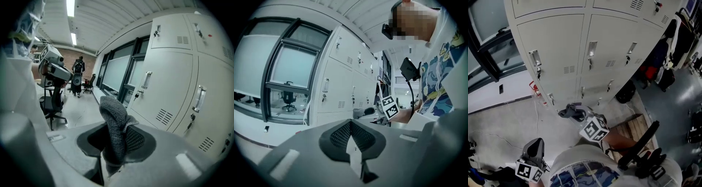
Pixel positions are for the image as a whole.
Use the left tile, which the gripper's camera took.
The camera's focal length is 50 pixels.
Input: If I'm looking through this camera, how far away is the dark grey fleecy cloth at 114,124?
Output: approximately 8.1 centimetres
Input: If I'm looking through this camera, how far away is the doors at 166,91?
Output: approximately 21.5 centimetres
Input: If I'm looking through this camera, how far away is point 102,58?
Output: approximately 336.6 centimetres
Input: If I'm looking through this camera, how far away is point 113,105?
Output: approximately 8.8 centimetres
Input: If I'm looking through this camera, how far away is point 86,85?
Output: approximately 298.7 centimetres
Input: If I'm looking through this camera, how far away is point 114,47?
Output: approximately 222.4 centimetres
